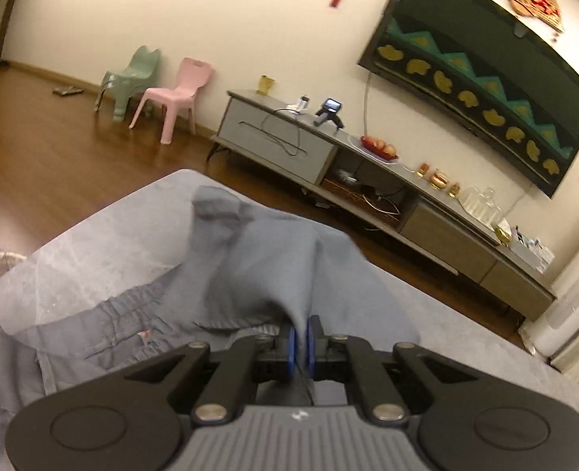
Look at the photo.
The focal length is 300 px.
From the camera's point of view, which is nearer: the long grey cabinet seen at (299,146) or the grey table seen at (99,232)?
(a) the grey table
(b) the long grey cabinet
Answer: (a) the grey table
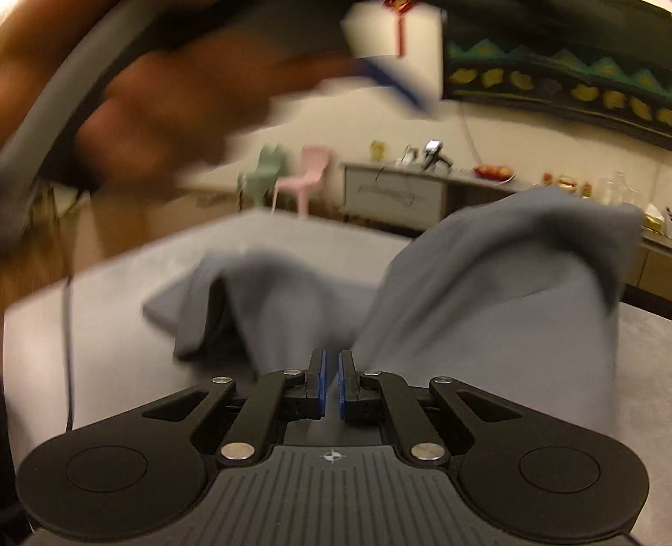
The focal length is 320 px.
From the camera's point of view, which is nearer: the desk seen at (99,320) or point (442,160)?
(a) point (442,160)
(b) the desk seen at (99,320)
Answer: (b) the desk seen at (99,320)
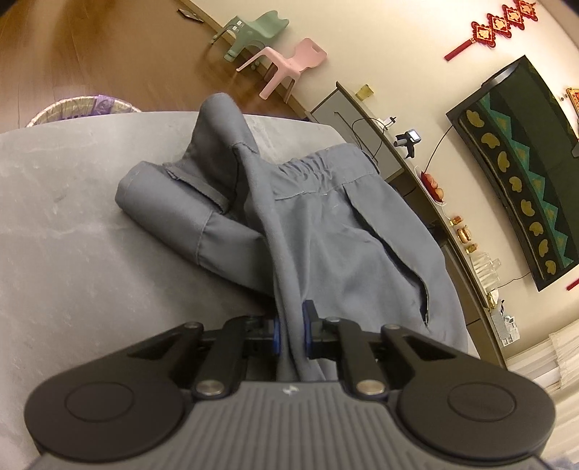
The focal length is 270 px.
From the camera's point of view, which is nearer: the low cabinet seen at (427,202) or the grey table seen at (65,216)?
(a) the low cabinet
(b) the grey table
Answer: (b) the grey table
